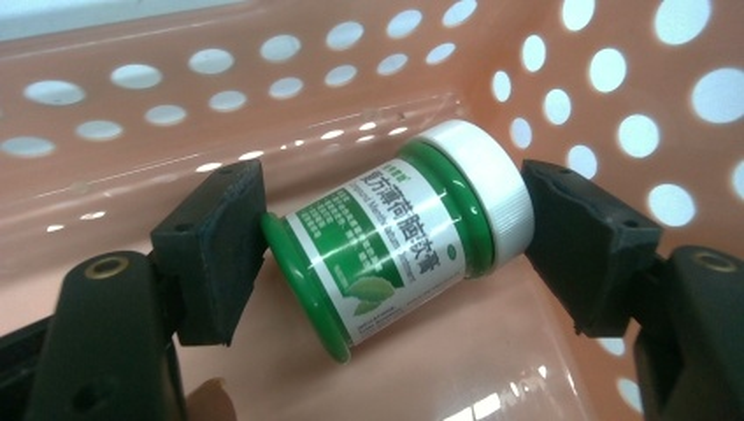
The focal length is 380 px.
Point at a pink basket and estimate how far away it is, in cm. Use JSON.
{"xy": [615, 79], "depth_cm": 7.8}
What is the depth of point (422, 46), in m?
0.102
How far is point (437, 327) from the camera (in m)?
0.114
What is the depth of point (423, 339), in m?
0.113
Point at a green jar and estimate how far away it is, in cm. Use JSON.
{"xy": [399, 232], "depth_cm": 7.4}
